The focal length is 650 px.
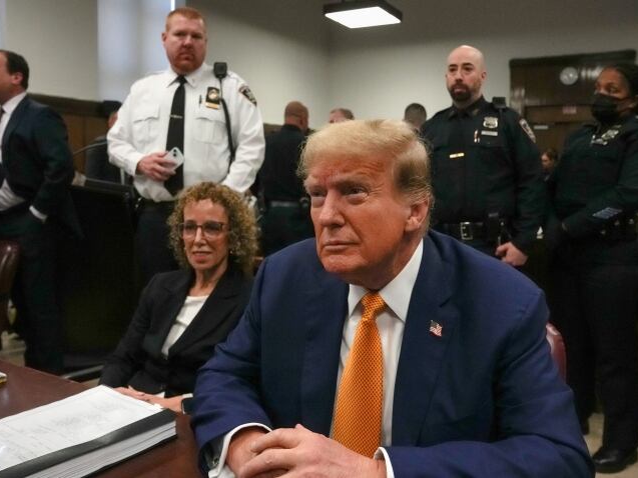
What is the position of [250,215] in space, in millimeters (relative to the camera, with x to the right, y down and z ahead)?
(-229, -79, 2194)

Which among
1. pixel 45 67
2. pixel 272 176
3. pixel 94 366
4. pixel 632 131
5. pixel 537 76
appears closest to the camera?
pixel 632 131

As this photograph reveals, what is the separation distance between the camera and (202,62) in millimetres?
2854

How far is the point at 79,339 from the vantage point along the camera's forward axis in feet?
11.8

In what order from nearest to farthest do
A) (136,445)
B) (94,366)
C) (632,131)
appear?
(136,445), (632,131), (94,366)

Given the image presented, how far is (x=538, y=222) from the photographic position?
278 cm

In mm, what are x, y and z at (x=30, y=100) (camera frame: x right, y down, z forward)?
(-1468, -707, 3343)

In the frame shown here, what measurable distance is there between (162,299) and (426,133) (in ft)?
5.03

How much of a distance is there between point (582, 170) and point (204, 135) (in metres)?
1.61

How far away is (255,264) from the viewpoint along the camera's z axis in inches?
93.2

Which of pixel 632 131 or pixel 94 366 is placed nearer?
pixel 632 131

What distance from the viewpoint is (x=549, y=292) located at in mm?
3185

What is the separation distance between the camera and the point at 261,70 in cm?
962

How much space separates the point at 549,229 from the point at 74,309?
250 cm

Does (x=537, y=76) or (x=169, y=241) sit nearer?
(x=169, y=241)

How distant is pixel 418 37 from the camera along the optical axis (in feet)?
34.7

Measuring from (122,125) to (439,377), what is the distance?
2.21 metres

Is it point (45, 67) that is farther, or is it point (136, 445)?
point (45, 67)

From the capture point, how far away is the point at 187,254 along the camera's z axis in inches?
82.4

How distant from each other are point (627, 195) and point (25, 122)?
281 cm

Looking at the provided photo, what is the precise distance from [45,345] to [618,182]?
2.85 meters

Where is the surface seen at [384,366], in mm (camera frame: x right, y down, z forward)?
(115, 225, 1142)

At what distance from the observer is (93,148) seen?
4.47 metres
